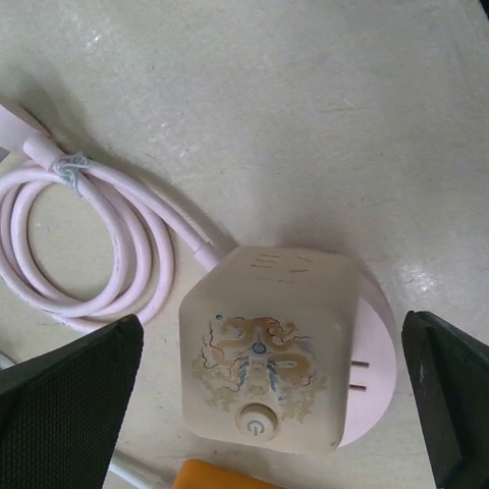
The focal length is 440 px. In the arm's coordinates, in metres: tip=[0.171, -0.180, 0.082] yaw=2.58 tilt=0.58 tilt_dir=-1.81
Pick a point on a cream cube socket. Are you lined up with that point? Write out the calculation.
Cream cube socket: pixel (288, 350)
Where the gripper would land: (279, 320)
Gap right in the picture ≈ 0.007 m
Gap up in the picture ≈ -0.002 m
Picture right, in the arm's axes = (cos(yaw), sin(yaw)) = (cos(2.58), sin(2.58)) = (-0.846, 0.533)
Picture up, in the arm's axes = (-sin(yaw), cos(yaw)) = (-0.533, -0.846)
Move = gap right × picture right + gap up × picture up = 0.007 × (-0.846, 0.533) + (-0.002) × (-0.533, -0.846) = (-0.005, 0.005) m
New position = tip + move = (0.171, -0.180) + (-0.005, 0.005) = (0.166, -0.175) m
Length of the move = √((-0.005)² + 0.005²) = 0.007 m
Lined up (within 0.02 m)? 0.007 < 0.02, so yes
